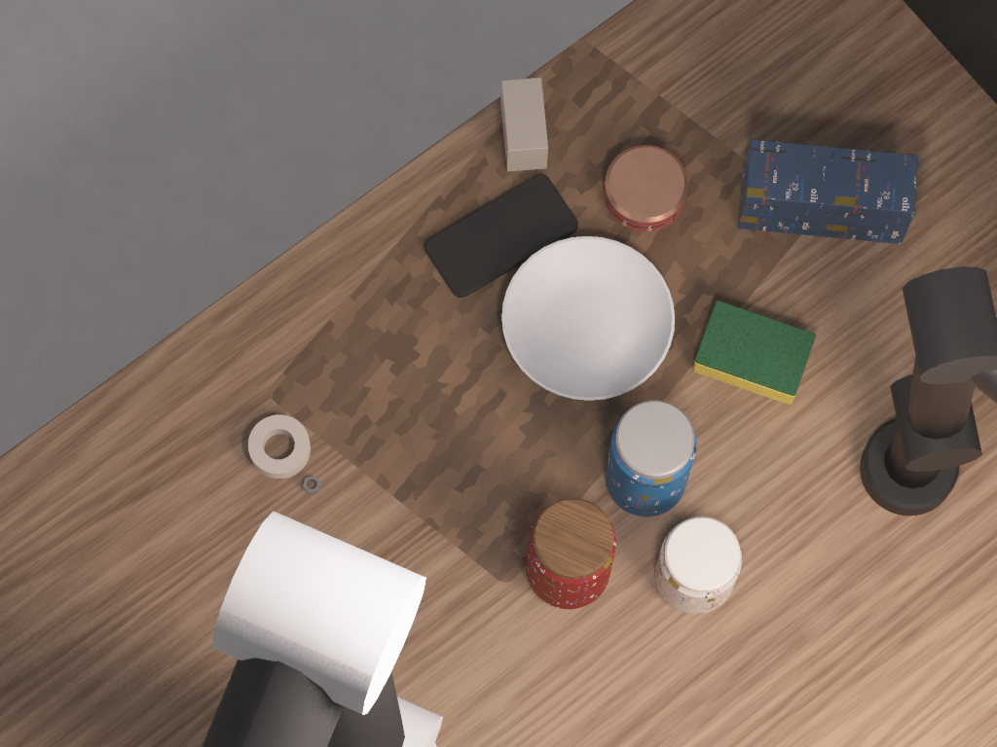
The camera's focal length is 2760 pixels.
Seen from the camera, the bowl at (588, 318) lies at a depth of 2.8 m.
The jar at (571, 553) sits 2.6 m from the camera.
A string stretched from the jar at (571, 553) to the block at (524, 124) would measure 0.5 m.
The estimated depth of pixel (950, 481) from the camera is 2.7 m.
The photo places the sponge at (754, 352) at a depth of 2.8 m.
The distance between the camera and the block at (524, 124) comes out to 2.8 m.
